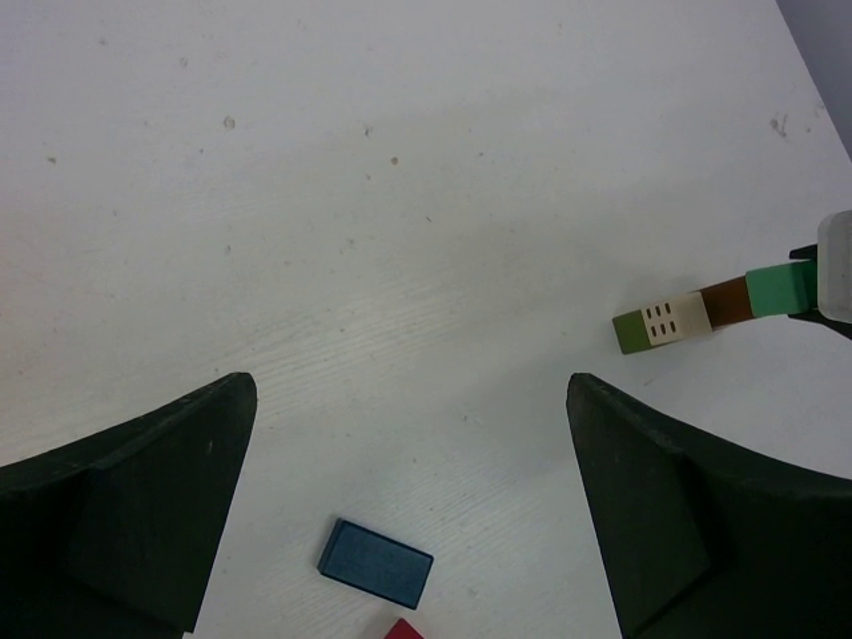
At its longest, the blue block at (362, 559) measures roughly 2.4 in.
